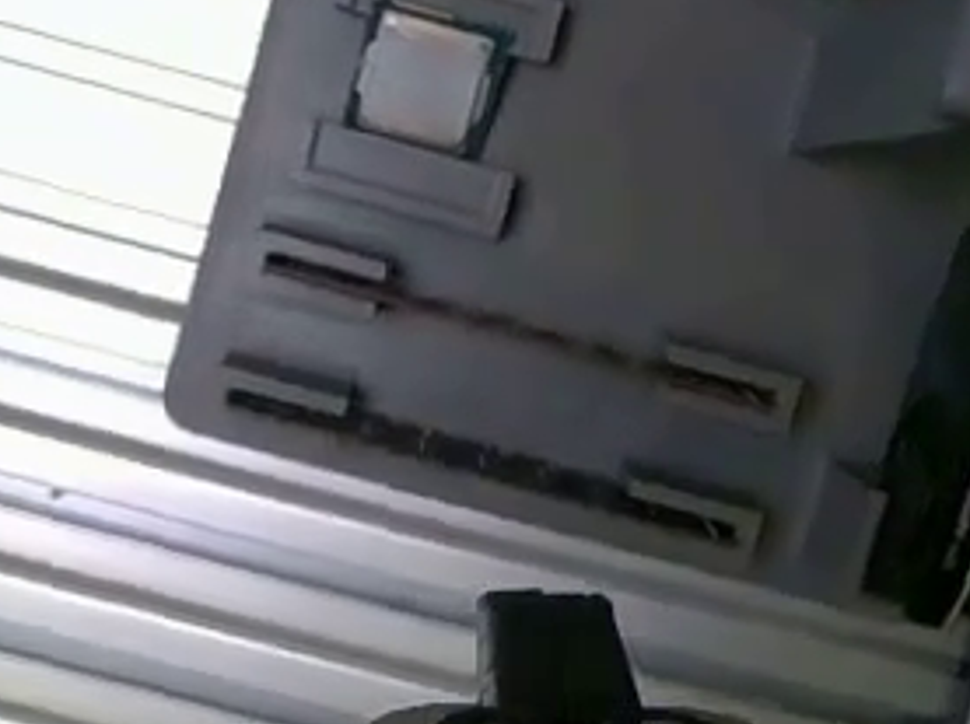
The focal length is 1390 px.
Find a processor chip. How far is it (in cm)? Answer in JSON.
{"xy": [425, 85], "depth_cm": 35.9}
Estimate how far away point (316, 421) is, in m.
0.358
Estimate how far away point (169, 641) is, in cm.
38.0
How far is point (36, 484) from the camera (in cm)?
37.8
